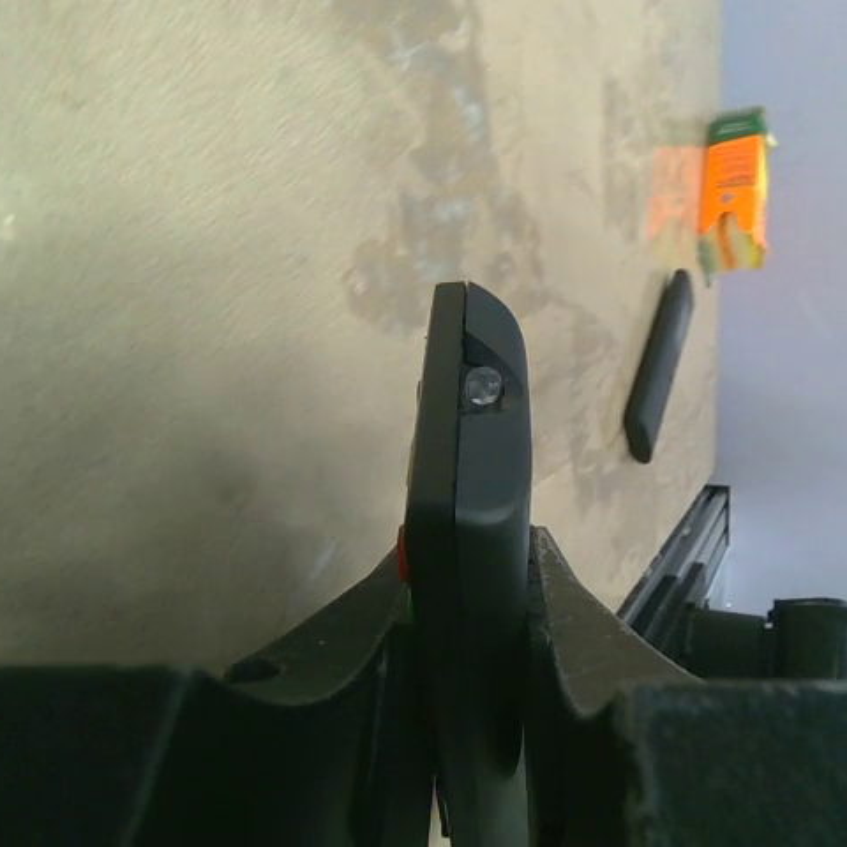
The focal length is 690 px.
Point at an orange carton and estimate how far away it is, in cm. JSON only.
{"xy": [733, 194], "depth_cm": 58.6}
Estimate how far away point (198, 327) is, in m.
0.128
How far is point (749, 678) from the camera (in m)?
0.474
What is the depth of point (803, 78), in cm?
67.2
